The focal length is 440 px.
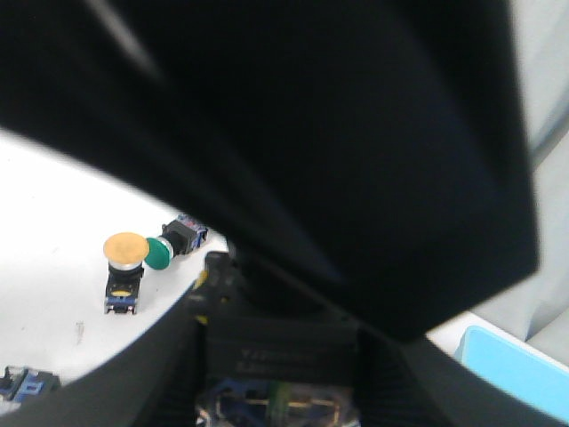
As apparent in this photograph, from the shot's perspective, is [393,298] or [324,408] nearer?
[393,298]

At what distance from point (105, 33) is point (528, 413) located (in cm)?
7.0

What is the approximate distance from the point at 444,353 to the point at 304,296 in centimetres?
2.7

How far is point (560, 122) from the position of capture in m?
0.423

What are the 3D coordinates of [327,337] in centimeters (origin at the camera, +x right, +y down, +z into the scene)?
(0.9, 2.7, 8.9)

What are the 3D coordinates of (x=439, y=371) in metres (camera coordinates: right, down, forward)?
(0.026, 0.028, 0.073)

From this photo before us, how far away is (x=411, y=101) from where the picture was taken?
1.93 inches

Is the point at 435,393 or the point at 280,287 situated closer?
the point at 435,393

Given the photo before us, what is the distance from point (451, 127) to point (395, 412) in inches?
1.88

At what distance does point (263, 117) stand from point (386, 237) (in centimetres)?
2.3

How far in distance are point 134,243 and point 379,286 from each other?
37.9cm

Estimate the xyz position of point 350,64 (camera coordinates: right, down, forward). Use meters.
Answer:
(0.007, -0.015, 0.046)

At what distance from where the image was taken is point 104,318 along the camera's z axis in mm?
420

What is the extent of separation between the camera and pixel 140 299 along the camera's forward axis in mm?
448

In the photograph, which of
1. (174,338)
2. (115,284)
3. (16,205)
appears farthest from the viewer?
(16,205)

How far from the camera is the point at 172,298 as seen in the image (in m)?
0.459

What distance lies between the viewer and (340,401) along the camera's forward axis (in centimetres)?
9.4

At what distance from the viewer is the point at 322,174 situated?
0.174 ft

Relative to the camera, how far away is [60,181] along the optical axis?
54.5 centimetres

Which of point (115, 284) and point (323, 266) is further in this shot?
point (115, 284)

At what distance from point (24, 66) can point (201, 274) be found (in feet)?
0.235

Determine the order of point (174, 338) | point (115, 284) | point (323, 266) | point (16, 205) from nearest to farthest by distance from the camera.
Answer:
point (323, 266) < point (174, 338) < point (115, 284) < point (16, 205)

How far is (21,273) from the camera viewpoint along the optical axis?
1.421 ft
